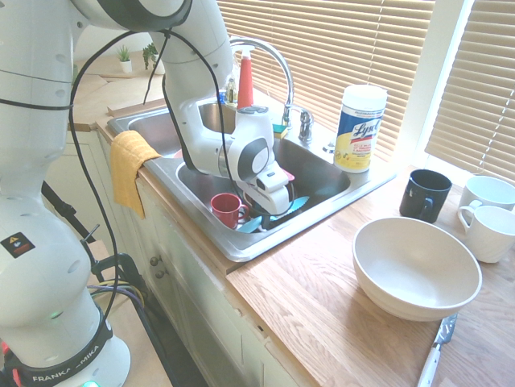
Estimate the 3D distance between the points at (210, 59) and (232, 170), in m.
0.239
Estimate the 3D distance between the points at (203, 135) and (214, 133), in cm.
2.3
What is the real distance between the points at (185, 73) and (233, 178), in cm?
25.1
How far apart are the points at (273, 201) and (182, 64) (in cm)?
37.9
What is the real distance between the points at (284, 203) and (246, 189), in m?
0.143
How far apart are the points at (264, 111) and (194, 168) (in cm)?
19.5
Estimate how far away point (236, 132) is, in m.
0.657
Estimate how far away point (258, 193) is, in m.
0.803
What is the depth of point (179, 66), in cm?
45.9
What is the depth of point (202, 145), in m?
0.663
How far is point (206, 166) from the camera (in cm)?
66.8
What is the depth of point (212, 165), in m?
0.659
